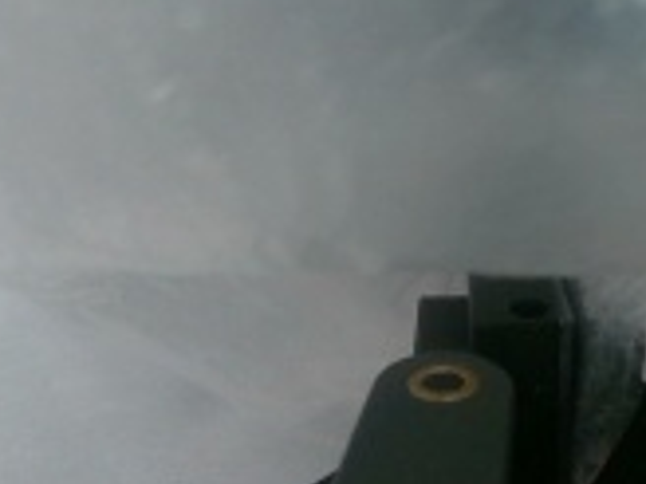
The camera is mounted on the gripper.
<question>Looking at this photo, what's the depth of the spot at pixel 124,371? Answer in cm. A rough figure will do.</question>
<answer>around 11 cm</answer>
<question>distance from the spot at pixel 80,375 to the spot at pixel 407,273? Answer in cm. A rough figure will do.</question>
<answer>around 4 cm</answer>
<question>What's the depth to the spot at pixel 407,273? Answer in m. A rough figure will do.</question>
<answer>around 0.10 m</answer>
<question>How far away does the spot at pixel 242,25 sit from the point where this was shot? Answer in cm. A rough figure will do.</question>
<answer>around 11 cm</answer>
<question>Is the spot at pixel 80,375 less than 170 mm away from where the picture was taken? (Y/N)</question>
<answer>Y</answer>
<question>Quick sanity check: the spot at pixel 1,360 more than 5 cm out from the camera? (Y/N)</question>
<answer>Y</answer>
